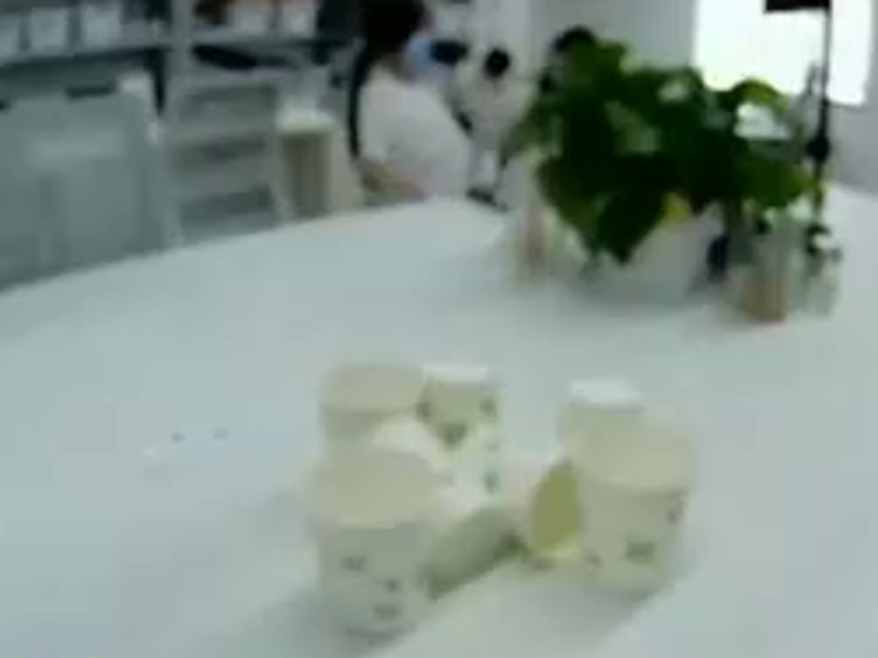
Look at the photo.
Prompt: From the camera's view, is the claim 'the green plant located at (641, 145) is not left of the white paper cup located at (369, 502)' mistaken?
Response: No

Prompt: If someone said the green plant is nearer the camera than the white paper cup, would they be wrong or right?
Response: Wrong

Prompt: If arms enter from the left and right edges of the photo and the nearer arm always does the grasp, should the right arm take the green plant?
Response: Yes

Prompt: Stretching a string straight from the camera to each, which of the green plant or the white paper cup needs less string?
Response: The white paper cup

